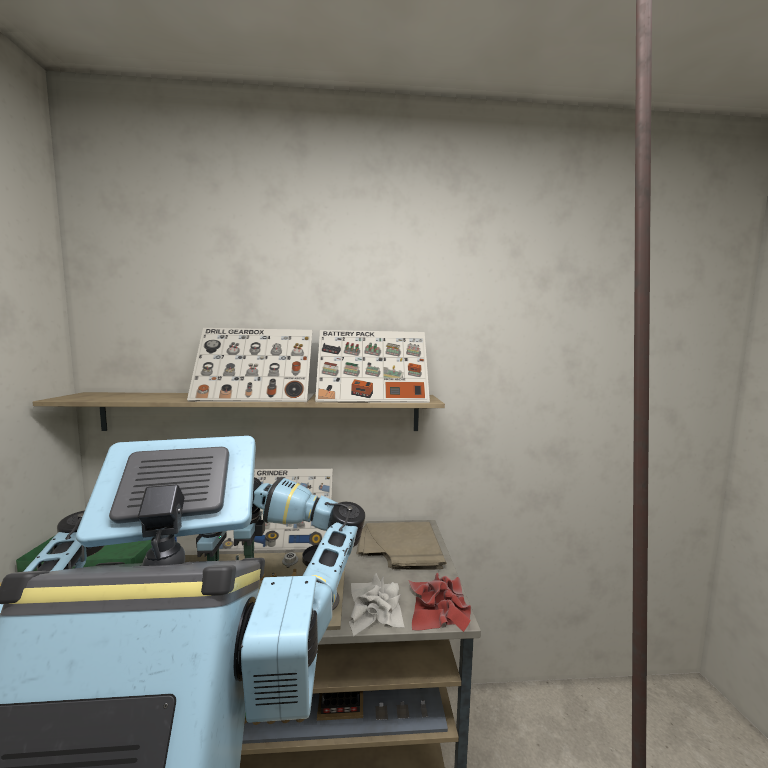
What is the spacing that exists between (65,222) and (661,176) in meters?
2.394

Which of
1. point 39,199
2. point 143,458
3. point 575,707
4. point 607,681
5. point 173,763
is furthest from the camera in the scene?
point 607,681

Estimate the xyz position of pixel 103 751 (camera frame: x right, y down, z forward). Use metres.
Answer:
(-0.374, 0.490, 0.456)

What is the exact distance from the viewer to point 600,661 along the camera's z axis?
66.79 inches

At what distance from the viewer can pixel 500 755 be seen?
1.376 m

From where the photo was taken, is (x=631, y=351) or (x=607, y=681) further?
(x=607, y=681)

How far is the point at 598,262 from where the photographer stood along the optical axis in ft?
4.781

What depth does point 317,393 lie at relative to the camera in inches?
49.36

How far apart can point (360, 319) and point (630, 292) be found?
1.174 metres

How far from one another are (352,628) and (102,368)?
135.3cm

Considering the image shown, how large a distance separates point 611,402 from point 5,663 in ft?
6.258

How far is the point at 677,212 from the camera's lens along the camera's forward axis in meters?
1.453

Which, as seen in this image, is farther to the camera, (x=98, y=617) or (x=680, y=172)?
(x=680, y=172)

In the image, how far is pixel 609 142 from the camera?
4.596ft

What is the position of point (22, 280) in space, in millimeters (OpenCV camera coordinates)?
(-1233, -353, 1166)

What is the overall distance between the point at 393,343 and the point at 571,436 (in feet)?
3.020

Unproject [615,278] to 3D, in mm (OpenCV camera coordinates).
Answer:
(995, -454, 1470)

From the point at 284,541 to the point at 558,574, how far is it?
4.217ft

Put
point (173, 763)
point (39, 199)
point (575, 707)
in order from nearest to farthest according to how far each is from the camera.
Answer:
point (173, 763)
point (39, 199)
point (575, 707)

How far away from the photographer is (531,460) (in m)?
1.546

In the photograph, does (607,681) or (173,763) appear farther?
(607,681)

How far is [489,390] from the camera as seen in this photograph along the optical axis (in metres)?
1.494

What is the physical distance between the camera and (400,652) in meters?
1.101
